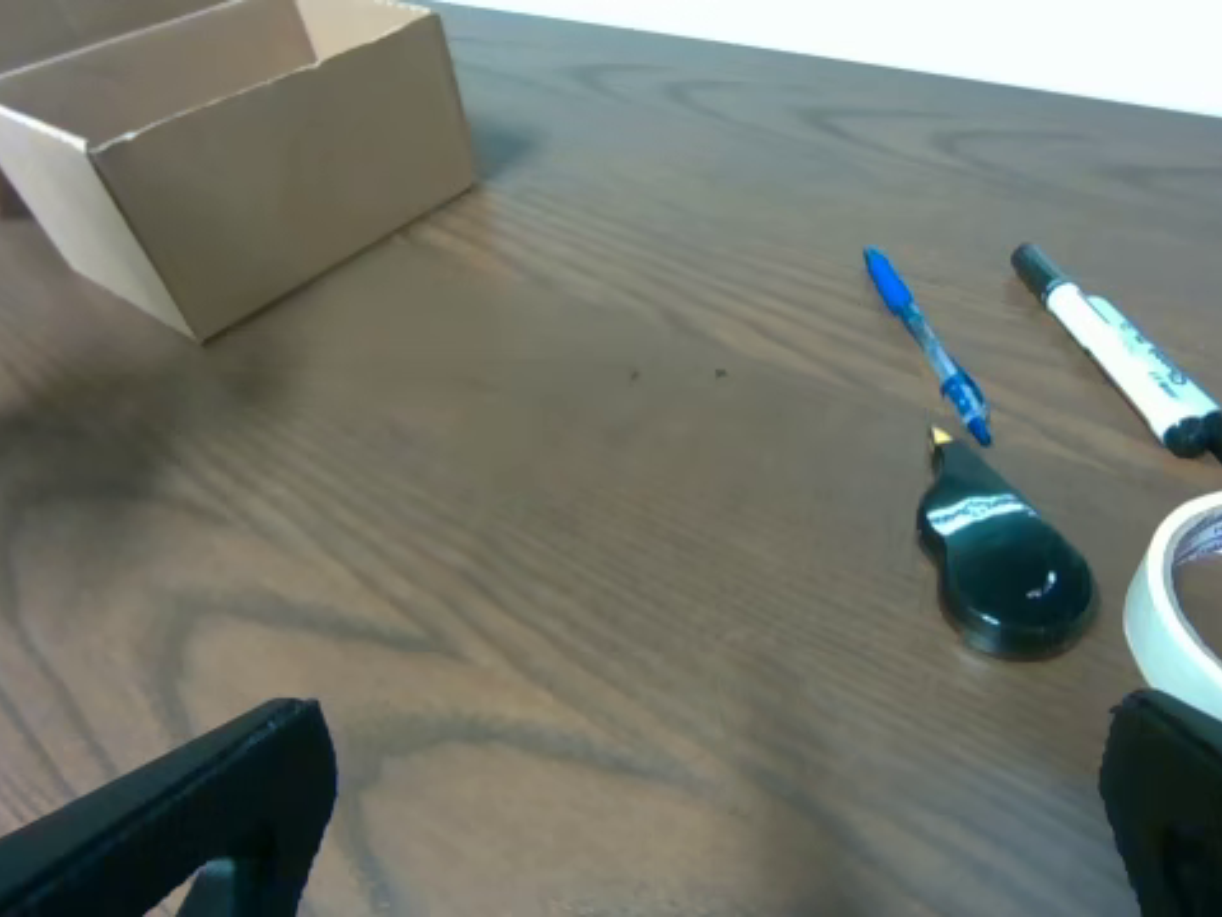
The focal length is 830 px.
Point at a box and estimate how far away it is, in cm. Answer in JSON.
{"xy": [225, 143], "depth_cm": 36.8}
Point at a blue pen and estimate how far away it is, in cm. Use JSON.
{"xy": [961, 393], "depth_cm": 33.0}
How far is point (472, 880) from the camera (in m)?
0.218
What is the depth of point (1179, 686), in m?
0.234
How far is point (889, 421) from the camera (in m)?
0.334
